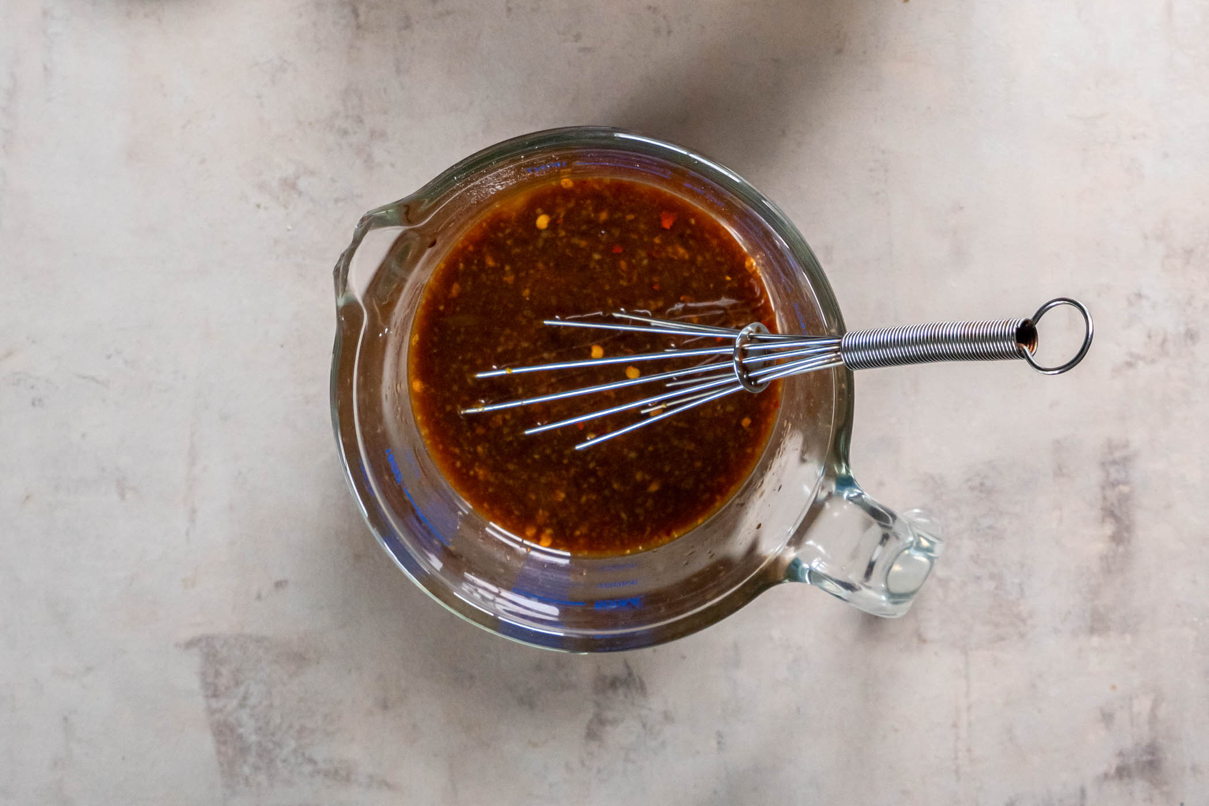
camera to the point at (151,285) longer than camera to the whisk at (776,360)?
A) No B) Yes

B

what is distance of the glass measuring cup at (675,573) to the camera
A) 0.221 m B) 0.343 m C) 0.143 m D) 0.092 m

B

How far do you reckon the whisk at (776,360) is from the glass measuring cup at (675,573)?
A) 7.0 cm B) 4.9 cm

A

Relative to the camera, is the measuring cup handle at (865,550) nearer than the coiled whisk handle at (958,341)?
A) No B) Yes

A

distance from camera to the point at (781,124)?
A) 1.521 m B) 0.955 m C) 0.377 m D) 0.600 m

C

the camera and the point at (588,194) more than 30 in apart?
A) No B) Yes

A

